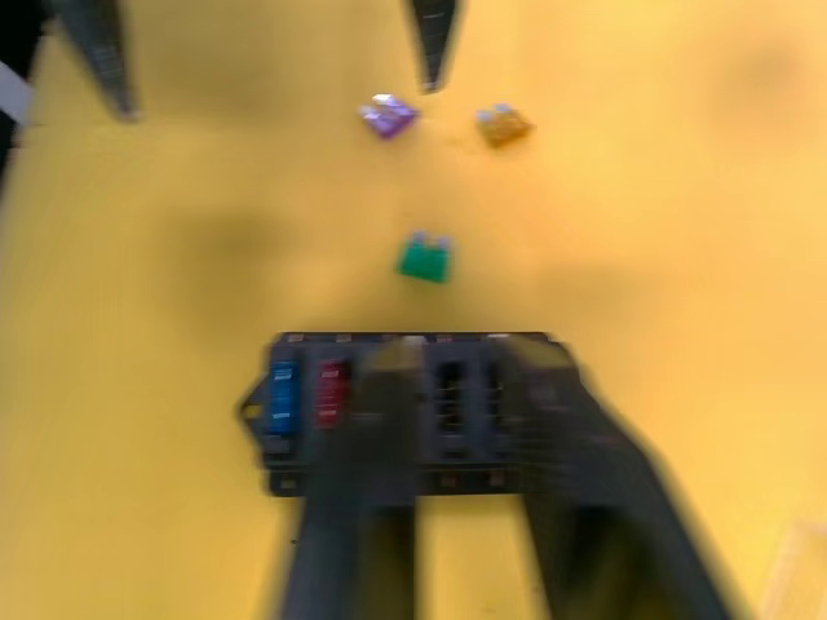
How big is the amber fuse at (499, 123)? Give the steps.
Actual size ≈ 1.8 cm
Opposite edges: (480, 133), (520, 114)
Size in pixels = sqrt((520 - 480)^2 + (133 - 114)^2) = 44 px
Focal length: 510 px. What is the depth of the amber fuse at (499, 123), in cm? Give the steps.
Depth = focal length * actual size / size in pixels = 510 * 1.8 / 44 = 20.9 cm
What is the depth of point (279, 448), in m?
0.139
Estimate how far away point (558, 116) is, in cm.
21.6
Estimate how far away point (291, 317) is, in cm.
17.7
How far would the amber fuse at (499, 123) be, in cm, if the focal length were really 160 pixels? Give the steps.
Depth = focal length * actual size / size in pixels = 160 * 1.8 / 44 = 6.5 cm
